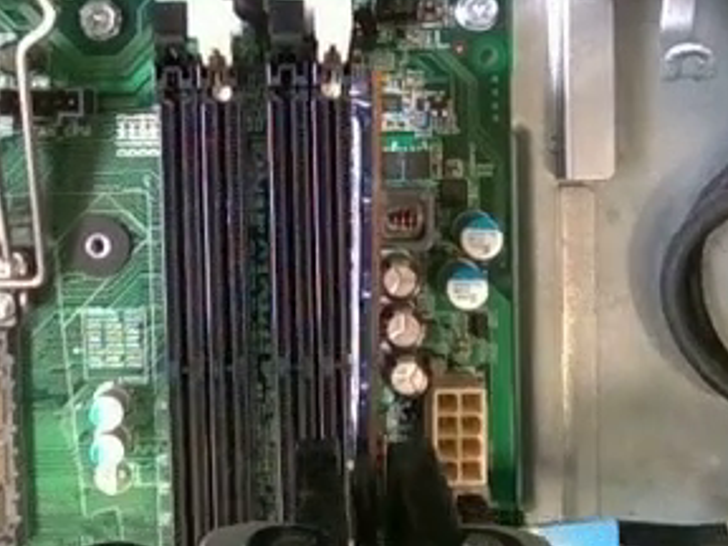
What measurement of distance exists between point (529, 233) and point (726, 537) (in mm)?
72

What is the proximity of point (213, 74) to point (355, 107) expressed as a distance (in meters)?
0.027

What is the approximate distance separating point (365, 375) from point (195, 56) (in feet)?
0.213

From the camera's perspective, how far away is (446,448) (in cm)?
19.3

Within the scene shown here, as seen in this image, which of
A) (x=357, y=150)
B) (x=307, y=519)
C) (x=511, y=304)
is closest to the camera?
(x=307, y=519)

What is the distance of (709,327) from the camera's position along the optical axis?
8.39 inches

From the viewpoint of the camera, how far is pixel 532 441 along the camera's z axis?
0.213 metres

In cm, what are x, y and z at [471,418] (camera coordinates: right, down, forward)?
(2.0, 2.7, 19.2)

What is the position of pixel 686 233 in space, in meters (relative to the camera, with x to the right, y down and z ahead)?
(0.065, -0.008, 0.207)

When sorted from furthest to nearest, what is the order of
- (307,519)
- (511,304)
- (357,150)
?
1. (511,304)
2. (357,150)
3. (307,519)

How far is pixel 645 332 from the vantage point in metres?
0.216

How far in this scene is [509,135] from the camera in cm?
19.4

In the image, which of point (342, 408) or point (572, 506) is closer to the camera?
point (342, 408)

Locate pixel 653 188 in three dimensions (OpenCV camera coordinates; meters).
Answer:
(0.060, -0.018, 0.212)

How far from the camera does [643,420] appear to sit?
219mm

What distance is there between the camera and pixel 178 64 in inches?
6.89

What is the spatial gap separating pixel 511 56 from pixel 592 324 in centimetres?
5.9

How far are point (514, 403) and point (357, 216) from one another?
52 mm

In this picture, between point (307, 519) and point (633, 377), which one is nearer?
point (307, 519)

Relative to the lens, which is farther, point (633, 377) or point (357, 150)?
point (633, 377)

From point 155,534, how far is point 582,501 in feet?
0.291

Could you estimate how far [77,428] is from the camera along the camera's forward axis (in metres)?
0.195

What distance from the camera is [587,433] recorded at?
21.7cm
